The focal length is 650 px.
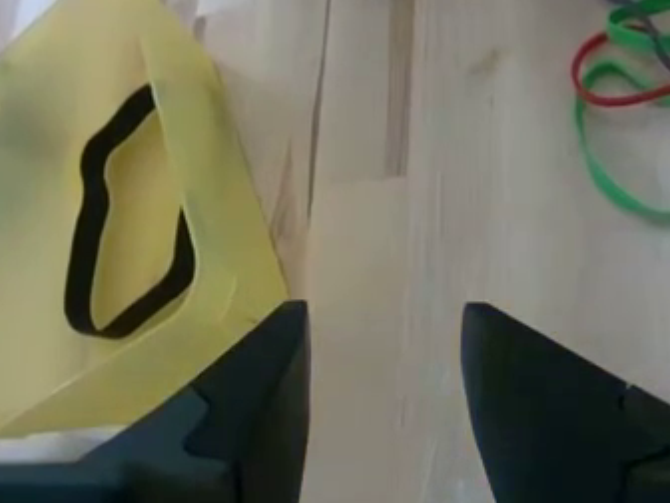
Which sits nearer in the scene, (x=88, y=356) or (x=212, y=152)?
(x=212, y=152)

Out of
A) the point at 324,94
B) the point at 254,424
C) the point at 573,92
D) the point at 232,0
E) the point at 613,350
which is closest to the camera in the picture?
the point at 254,424

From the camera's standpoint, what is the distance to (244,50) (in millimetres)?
321

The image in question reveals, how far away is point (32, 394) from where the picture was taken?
0.281 metres

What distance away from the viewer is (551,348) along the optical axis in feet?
0.287

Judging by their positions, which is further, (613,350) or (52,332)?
(52,332)

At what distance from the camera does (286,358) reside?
0.275 ft

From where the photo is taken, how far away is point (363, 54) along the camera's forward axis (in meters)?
0.282

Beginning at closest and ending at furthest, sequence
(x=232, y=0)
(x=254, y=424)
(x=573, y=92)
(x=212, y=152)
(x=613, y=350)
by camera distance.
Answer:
(x=254, y=424) → (x=613, y=350) → (x=573, y=92) → (x=212, y=152) → (x=232, y=0)

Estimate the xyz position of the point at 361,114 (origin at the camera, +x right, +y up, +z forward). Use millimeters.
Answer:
(12, 59, 274)

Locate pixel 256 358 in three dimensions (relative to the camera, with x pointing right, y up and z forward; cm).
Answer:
(-1.0, -1.4, 8.4)

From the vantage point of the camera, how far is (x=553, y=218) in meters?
0.222

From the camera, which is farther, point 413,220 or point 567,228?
point 413,220

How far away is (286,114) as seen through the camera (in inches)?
11.63

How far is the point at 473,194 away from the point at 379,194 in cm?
3.9

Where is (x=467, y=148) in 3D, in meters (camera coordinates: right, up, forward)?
(0.051, 0.039, 0.245)

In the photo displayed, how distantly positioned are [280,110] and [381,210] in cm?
7.8

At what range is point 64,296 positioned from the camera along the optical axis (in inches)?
12.25

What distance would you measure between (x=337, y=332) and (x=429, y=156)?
77 millimetres

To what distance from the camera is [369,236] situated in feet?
0.839

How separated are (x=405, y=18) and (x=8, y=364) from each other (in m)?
0.227

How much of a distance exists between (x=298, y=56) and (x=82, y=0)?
10.5cm

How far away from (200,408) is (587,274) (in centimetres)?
17.2
